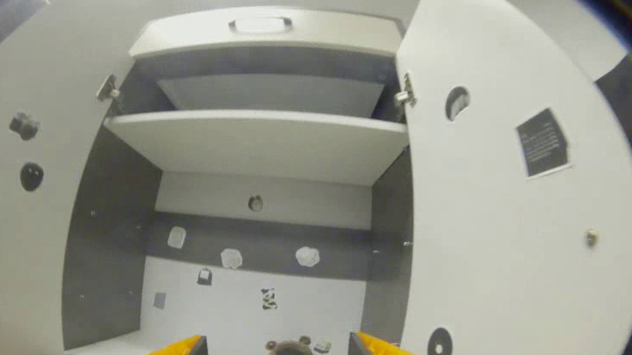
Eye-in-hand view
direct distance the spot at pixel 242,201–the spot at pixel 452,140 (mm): 471
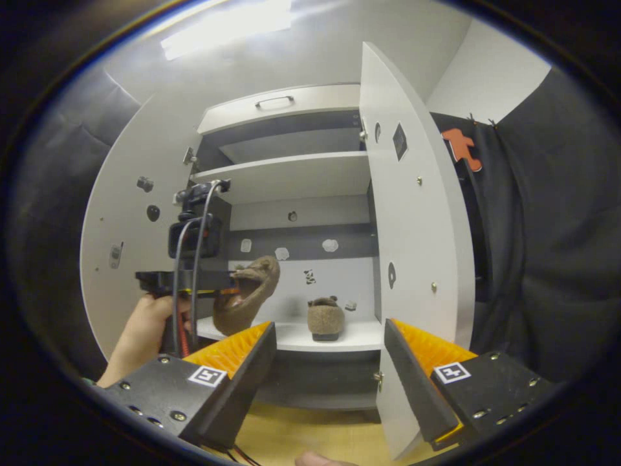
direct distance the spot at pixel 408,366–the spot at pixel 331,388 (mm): 484
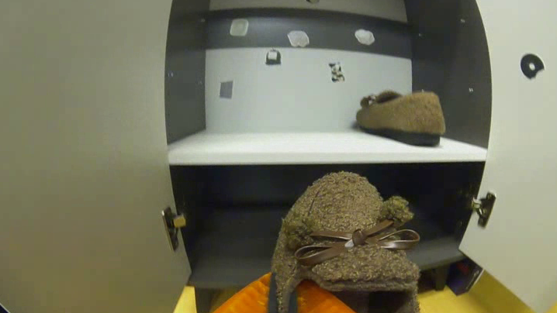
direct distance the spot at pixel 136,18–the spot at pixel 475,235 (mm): 527
